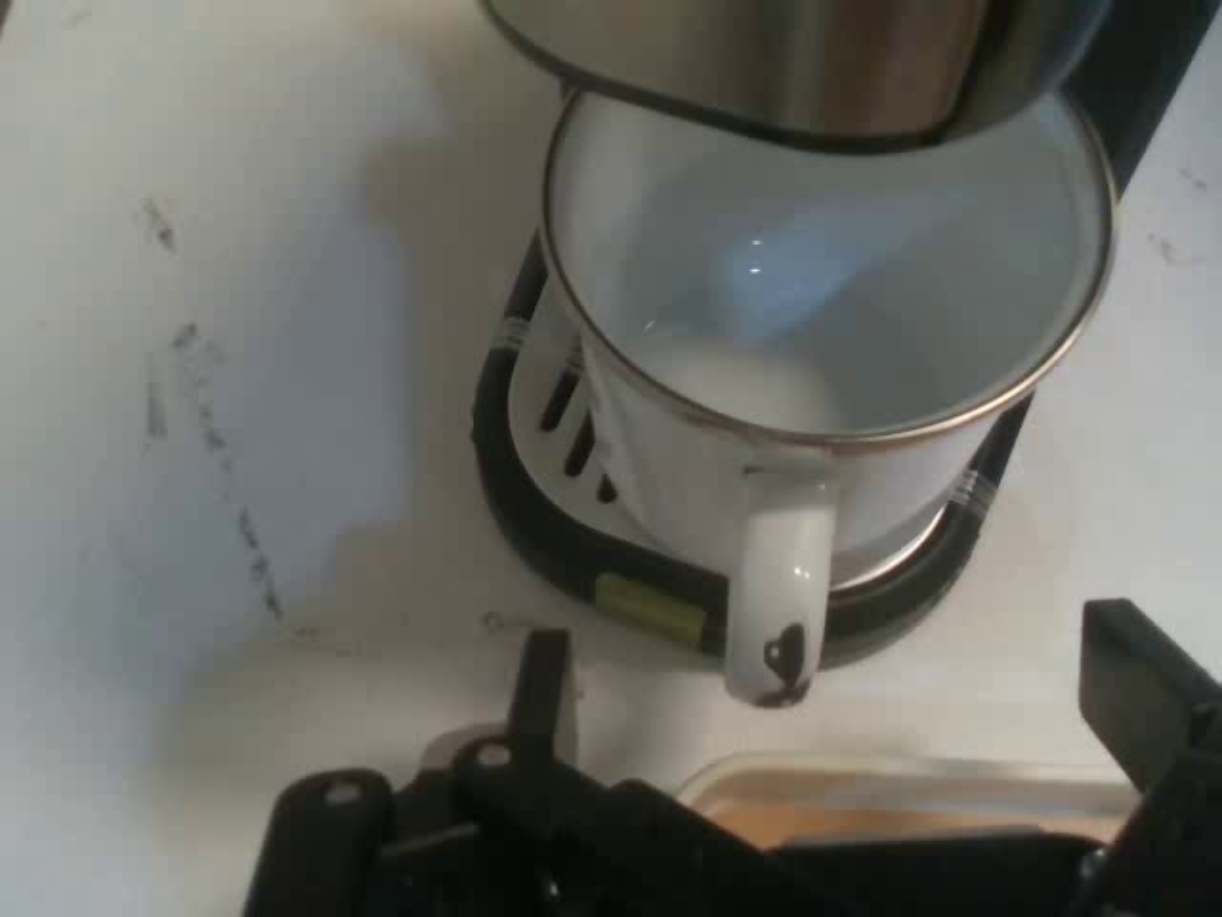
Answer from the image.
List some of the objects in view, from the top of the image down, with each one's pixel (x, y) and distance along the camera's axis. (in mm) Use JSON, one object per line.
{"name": "white enamel mug", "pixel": [795, 360], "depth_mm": 248}
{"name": "beige tray", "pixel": [768, 801], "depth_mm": 232}

